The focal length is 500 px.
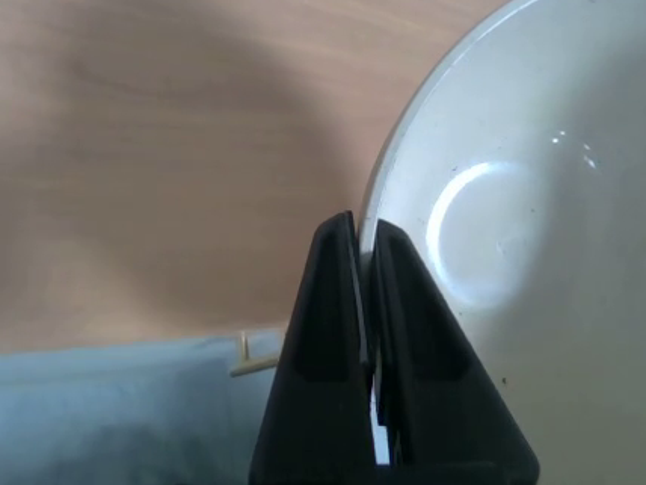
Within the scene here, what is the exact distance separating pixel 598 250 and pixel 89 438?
88.4 centimetres

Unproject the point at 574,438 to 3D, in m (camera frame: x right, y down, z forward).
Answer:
(0.076, 0.059, 0.145)

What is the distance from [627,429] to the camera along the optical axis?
144mm

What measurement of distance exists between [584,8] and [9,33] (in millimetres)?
193

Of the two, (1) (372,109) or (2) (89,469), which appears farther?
(2) (89,469)

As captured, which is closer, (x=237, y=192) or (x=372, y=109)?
(x=237, y=192)

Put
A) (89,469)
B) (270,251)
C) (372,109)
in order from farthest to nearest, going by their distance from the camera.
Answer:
(89,469) > (372,109) > (270,251)

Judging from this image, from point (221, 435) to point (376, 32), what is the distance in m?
0.83

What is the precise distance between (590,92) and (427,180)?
5.5 centimetres

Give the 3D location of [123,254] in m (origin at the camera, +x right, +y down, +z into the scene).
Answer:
(-0.071, 0.004, 0.174)

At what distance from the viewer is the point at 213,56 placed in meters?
0.23

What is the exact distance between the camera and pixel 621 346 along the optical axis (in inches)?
6.22

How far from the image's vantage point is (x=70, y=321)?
15.9 centimetres

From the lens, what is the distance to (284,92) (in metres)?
0.24

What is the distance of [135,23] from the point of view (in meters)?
0.21

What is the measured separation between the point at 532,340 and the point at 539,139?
0.219 ft

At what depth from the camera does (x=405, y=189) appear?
5.68 inches

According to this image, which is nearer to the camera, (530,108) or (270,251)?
(530,108)

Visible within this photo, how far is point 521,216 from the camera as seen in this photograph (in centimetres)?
16.7

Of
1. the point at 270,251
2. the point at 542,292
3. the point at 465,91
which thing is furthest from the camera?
the point at 270,251

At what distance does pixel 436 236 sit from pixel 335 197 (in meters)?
0.08

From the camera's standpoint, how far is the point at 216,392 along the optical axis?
37.20 inches

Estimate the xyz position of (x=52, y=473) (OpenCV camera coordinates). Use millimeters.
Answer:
(-443, 377, 782)
